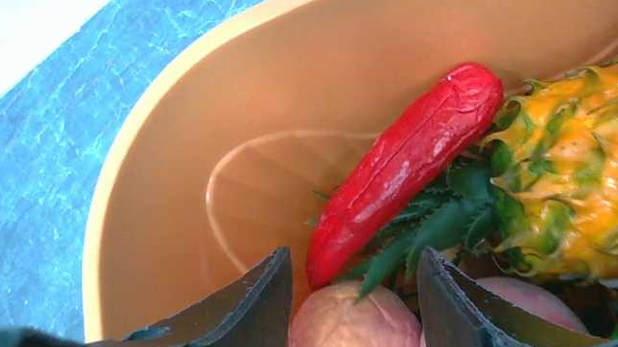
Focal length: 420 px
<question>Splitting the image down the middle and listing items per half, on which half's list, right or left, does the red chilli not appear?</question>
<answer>Left</answer>
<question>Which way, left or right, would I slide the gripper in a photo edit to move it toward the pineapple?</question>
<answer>Right</answer>
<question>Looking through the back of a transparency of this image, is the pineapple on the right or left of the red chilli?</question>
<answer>Left</answer>
